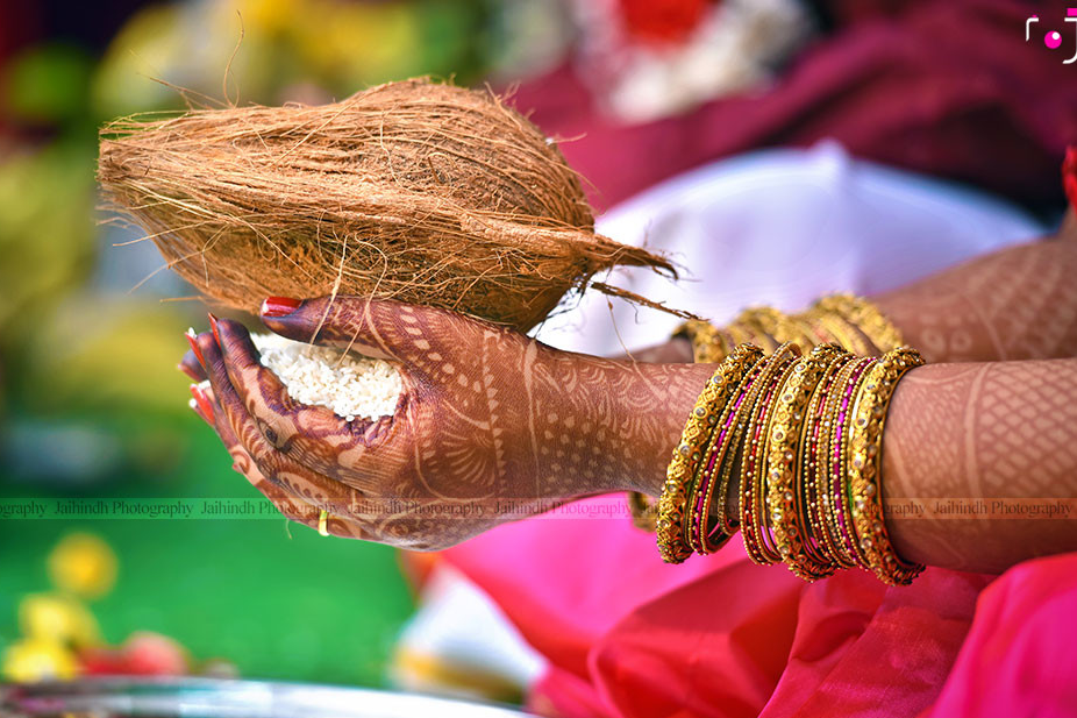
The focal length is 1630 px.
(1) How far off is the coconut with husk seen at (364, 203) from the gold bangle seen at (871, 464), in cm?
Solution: Around 17.2 centimeters.
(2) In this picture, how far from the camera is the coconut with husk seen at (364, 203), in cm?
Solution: Depth: 49.8 centimeters.
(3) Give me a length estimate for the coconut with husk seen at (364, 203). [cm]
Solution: I'd put the coconut with husk seen at (364, 203) at 18.2 centimeters.
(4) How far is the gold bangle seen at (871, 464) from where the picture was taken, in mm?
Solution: Maybe 489 millimeters.
